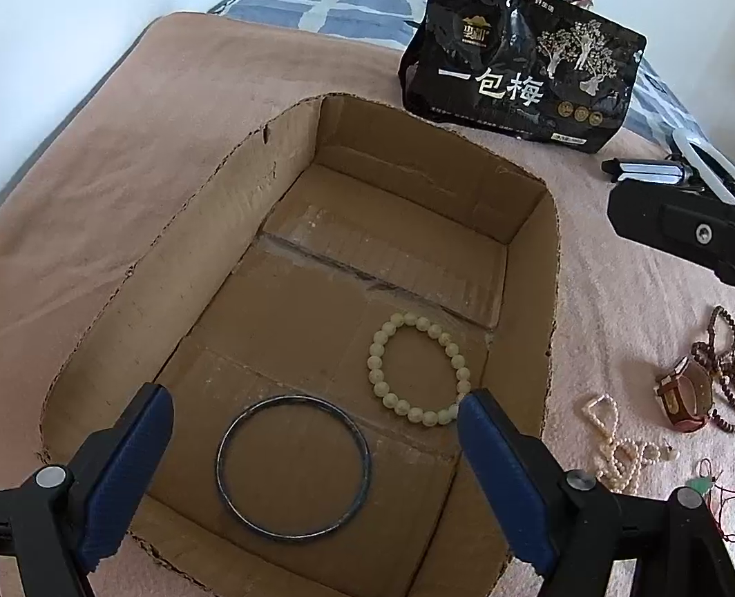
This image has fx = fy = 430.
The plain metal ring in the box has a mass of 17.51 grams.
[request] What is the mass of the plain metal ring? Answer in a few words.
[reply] 17.51 grams
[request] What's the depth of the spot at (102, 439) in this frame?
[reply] ~7.6 centimetres
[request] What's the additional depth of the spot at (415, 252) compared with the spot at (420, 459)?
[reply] ~7.0 centimetres
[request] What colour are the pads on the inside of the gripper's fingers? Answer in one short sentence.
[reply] The pads are blue.
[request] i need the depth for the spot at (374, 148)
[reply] ~27.6 centimetres
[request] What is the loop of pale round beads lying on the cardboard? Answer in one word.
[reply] Bracelet
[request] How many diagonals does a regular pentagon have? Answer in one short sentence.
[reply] A regular pentagon has five diagonals.
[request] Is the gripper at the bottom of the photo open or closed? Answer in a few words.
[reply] It is open.
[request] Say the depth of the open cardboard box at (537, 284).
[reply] ~22.1 centimetres
